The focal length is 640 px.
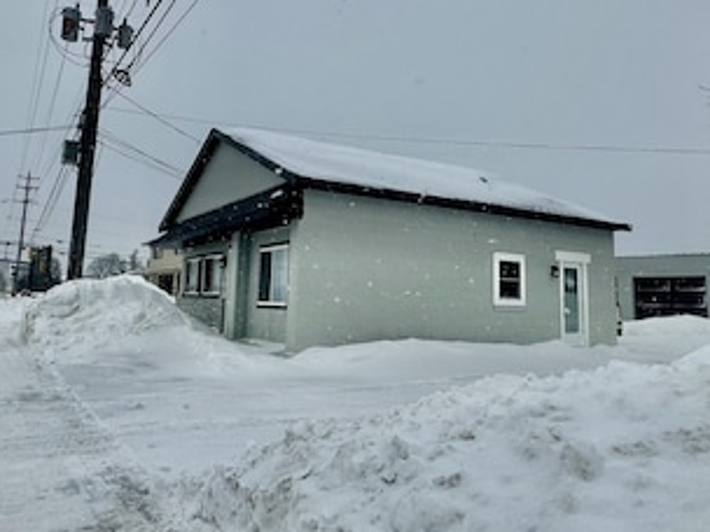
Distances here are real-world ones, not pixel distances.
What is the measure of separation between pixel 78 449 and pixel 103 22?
44.5 ft

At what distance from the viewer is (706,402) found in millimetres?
3909

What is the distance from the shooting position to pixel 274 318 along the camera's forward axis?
1443 cm

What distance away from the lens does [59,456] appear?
239 inches

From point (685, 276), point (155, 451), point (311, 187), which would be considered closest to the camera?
point (155, 451)

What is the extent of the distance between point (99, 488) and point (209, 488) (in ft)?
3.52

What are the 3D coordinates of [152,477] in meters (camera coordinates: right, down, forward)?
(-1.64, 1.69, 5.39)

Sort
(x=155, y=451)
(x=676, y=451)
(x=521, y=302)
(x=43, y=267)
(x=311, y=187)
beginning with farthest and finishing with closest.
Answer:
(x=43, y=267), (x=521, y=302), (x=311, y=187), (x=155, y=451), (x=676, y=451)

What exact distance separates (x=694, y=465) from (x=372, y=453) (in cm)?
178

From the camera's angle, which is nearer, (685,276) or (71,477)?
(71,477)

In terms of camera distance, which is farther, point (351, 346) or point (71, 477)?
point (351, 346)

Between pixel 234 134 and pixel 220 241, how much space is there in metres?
3.15

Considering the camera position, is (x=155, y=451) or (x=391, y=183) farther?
(x=391, y=183)

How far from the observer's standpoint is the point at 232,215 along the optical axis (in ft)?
50.1

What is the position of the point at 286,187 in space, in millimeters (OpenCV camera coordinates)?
(-1421, -1642, 13096)

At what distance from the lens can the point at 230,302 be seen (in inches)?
647

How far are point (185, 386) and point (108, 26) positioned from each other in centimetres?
1121

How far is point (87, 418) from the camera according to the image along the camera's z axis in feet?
24.8

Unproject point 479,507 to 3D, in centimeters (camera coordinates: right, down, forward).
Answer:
(62, 119, 330)

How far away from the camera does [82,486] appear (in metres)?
5.21

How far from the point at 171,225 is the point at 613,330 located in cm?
1456

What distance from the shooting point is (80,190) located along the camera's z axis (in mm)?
17149

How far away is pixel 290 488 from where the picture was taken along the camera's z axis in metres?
4.04
